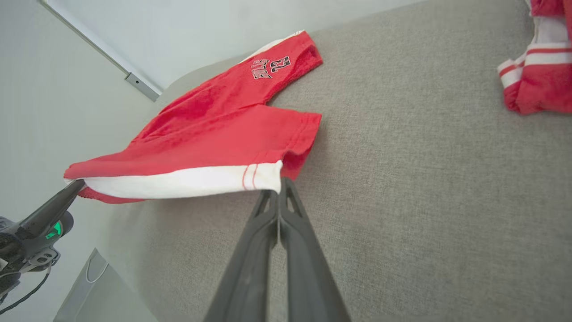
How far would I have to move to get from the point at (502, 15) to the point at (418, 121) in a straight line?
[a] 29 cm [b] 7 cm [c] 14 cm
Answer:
[c]
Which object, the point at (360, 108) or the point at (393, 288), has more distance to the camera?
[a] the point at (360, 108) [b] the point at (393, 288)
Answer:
[a]
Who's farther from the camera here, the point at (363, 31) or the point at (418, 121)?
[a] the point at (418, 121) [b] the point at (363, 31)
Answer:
[b]
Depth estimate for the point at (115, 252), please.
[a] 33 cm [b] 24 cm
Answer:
[a]
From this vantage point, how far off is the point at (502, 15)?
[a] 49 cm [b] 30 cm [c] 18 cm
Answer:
[c]
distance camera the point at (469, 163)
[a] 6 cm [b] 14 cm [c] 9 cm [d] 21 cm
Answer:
[b]
